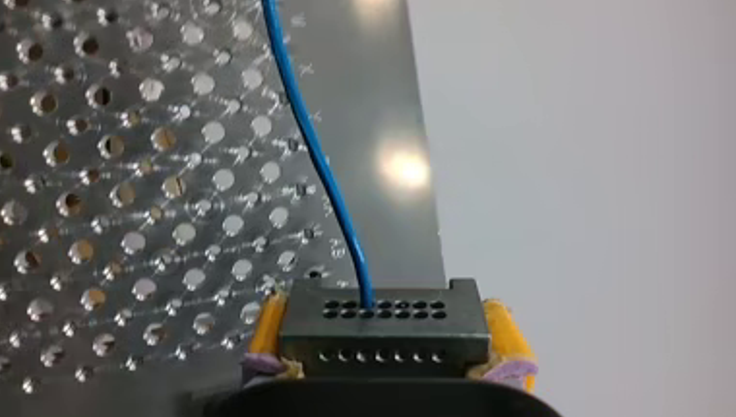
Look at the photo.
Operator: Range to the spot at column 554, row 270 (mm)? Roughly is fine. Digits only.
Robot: 297
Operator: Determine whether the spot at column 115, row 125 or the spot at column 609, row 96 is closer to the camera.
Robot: spot at column 115, row 125
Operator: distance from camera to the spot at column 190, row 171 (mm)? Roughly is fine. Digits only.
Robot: 244
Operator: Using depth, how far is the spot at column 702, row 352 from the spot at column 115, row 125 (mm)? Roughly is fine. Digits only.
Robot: 327
